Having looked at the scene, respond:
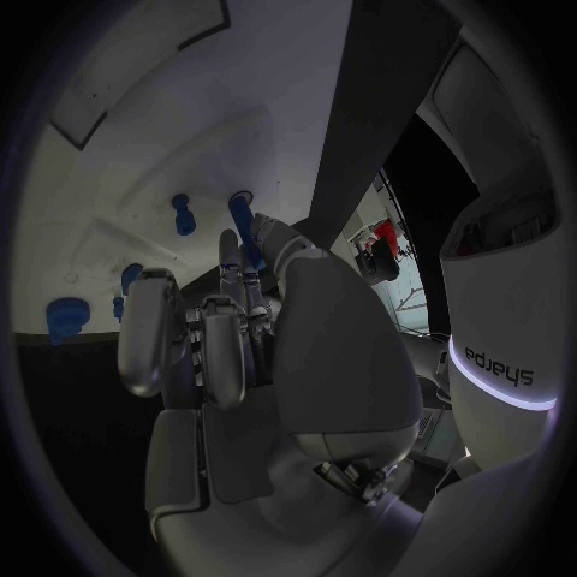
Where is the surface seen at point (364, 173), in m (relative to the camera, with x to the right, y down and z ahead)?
(0.122, -0.138, 0.204)

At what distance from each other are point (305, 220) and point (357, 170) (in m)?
0.102

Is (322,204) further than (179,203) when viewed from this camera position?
Yes

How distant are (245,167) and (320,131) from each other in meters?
0.068

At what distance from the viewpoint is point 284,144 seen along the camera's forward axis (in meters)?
0.110

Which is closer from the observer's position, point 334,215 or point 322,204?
point 322,204

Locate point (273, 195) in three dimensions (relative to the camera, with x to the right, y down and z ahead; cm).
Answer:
(-1.1, -7.8, 16.0)

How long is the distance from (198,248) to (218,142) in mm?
114

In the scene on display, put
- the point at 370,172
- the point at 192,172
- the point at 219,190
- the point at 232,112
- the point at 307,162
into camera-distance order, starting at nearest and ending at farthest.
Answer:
1. the point at 232,112
2. the point at 192,172
3. the point at 219,190
4. the point at 307,162
5. the point at 370,172

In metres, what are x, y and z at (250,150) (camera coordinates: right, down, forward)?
(-0.023, -0.076, 0.096)

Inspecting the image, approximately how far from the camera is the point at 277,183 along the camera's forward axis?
0.147 m

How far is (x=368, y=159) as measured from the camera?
0.175 metres

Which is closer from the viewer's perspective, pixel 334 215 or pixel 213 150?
pixel 213 150

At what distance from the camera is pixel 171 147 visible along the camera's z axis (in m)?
0.061

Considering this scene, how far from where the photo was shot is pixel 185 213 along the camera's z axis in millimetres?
99

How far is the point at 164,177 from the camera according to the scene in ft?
0.252

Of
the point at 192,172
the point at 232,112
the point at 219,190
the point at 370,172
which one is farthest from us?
the point at 370,172

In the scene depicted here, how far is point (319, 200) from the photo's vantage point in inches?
8.56

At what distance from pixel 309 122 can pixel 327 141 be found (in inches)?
1.33

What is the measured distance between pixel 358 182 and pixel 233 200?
0.651 feet

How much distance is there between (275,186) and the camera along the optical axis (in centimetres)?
15.0

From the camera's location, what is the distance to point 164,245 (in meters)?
0.134

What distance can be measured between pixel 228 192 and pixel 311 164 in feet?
0.282
